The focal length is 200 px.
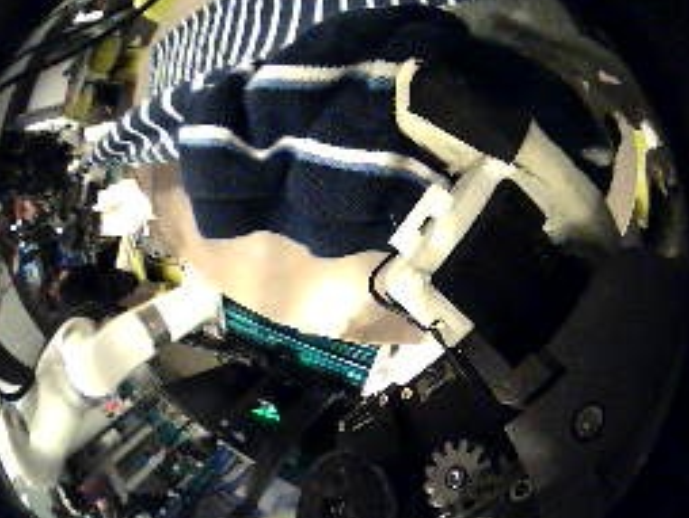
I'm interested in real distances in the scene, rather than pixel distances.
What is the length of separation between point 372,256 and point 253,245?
0.479ft

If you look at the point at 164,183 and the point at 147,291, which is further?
the point at 147,291

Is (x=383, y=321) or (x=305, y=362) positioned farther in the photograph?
(x=305, y=362)

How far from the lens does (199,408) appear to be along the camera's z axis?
0.780 ft

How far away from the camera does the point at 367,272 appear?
0.207m

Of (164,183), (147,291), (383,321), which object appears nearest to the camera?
(383,321)

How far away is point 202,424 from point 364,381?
286 mm

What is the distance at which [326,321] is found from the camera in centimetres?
23.8

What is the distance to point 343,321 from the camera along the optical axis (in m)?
0.231

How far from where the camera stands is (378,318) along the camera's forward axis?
217 millimetres

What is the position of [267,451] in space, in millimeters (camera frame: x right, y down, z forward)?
(-104, 282, 208)

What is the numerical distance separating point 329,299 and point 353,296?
2.9 cm

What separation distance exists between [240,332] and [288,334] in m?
0.137

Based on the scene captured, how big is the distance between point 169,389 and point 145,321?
5.31 inches

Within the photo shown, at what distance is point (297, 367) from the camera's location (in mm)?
363

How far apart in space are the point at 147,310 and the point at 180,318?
64 millimetres

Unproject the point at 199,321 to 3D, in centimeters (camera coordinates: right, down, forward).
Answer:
(-29.5, 12.6, 34.3)

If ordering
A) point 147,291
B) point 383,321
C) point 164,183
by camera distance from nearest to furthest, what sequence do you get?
point 383,321
point 164,183
point 147,291

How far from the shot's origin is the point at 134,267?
93.8 cm

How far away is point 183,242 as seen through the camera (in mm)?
286

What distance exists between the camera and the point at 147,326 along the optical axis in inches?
9.37

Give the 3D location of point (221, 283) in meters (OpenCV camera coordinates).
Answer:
(-0.190, 0.036, 0.281)
